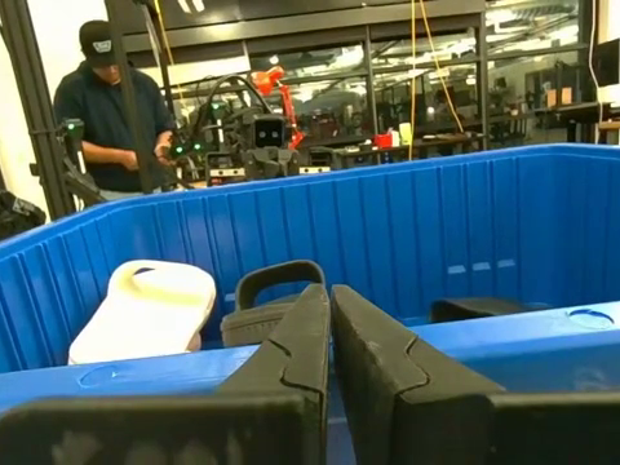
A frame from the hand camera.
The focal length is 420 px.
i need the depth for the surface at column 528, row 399 0.04 m
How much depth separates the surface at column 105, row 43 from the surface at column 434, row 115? 3.08 m
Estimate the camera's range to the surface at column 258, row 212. 0.51 m
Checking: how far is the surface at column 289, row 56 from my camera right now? 5.05 m
